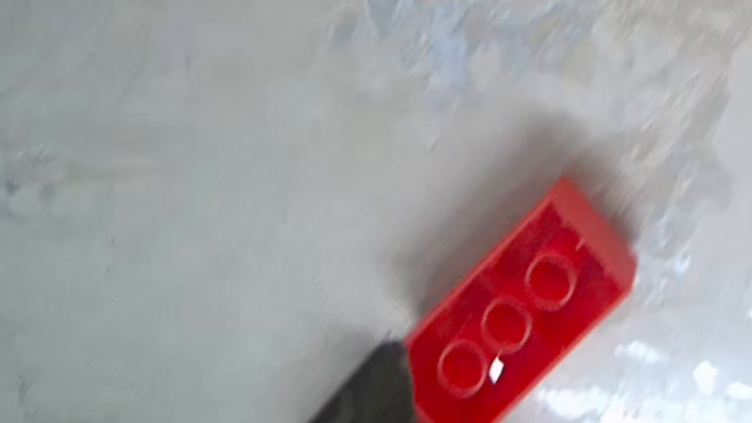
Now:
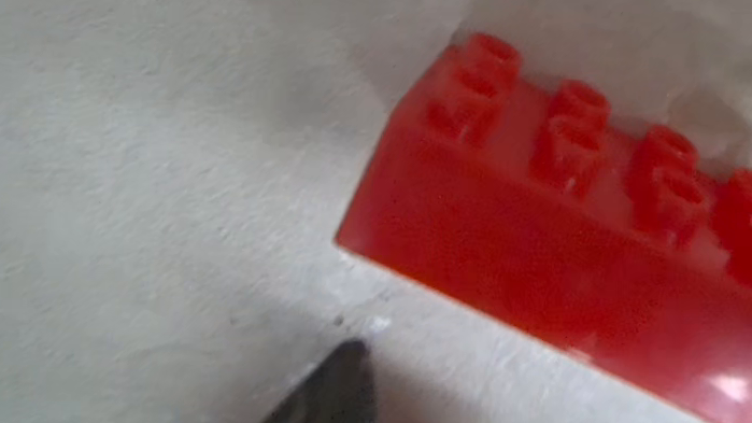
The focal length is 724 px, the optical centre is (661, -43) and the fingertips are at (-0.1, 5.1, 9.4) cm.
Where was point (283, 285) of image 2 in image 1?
[354, 315]
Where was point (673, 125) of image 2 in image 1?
[566, 181]
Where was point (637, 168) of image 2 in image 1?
[548, 215]
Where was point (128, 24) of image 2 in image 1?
[260, 169]
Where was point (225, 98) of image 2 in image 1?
[314, 204]
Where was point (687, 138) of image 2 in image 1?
[576, 188]
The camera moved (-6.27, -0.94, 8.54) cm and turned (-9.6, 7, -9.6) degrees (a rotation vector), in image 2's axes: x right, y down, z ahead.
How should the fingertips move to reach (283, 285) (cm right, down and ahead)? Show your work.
In image 1: (354, 315)
Lens distortion: small, but non-square pixels can throw off triangulation
Estimated depth ≈ 12.7 cm
Right of the camera ≈ -6.6 cm
Down from the camera ≈ 5.4 cm
From the fingertips = (right, down, depth) - fingertips = (-6.6, 5.4, 12.7) - (-0.1, 5.1, 9.4) = (-6.5, 0.3, 3.3) cm
Between the fingers? no
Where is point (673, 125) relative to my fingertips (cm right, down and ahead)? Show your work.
In image 1: (566, 181)
Lens distortion: small
With the camera's turn undone = (566, 181) rotated by (9.6, -7, 9.6) degrees = (453, 32)
Shift in x = 453 - 673 = -220 px
Pixels from centre = 453 - 661 = -208 px
Depth = (focal length * move right - pixels from centre * move ahead) / shift = (724 * (-6.27) - (-208) * 8.54) / (-220) = (-4539.48 - (-1776.32)) / (-220) = -2763.16 / (-220) = 12.6 cm
Right of the camera ≈ 0.2 cm
Down from the camera ≈ 2.7 cm
From the fingertips = (right, down, depth) - fingertips = (0.2, 2.7, 12.6) - (-0.1, 5.1, 9.4) = (0.3, -2.4, 3.2) cm
Between the fingers? no
